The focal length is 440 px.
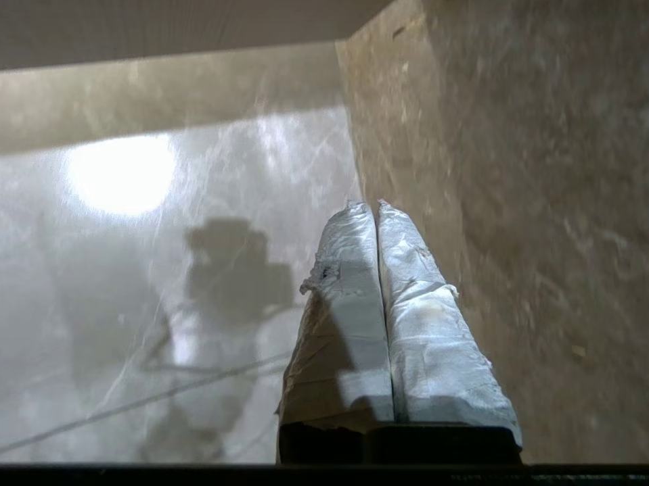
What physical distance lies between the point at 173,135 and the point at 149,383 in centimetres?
31.6

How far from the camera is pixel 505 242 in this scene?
38.3 centimetres

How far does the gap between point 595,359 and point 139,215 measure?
49.9 cm

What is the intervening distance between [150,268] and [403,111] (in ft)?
1.183

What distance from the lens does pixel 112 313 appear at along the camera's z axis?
540 millimetres

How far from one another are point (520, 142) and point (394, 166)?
0.207m

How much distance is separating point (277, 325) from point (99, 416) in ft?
0.804

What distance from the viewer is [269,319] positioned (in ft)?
1.998

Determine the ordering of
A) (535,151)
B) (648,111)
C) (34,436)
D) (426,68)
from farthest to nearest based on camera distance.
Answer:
1. (34,436)
2. (426,68)
3. (535,151)
4. (648,111)

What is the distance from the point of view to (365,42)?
0.532 meters

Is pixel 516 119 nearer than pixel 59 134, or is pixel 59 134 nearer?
pixel 516 119

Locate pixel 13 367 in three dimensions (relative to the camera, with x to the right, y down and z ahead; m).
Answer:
(-0.358, 0.143, 0.508)

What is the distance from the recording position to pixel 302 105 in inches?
23.89

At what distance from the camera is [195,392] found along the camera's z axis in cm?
58.2

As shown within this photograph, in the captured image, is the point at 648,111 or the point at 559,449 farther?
the point at 559,449

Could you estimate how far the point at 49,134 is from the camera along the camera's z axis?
50.5 cm

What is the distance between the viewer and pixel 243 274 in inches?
23.34

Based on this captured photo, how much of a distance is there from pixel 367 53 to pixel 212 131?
218 millimetres

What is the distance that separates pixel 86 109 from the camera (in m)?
0.516

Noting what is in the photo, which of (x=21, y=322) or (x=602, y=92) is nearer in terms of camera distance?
(x=602, y=92)

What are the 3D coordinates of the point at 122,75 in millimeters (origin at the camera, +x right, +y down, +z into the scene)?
(-241, -201, 527)

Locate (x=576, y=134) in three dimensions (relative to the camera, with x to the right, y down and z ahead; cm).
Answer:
(17.2, -7.4, 29.2)

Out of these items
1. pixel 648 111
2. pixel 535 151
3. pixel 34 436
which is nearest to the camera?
pixel 648 111
